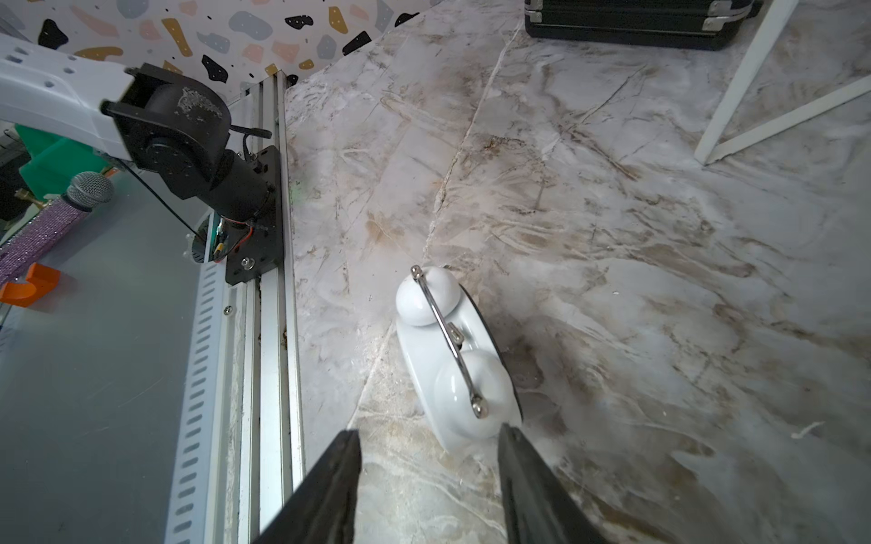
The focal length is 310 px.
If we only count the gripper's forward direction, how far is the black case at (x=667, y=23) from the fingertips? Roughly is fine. Approx. 30 cm.
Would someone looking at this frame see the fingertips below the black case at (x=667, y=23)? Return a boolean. True.
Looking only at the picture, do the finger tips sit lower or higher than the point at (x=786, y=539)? Higher.
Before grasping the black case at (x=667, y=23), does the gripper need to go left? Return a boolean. False
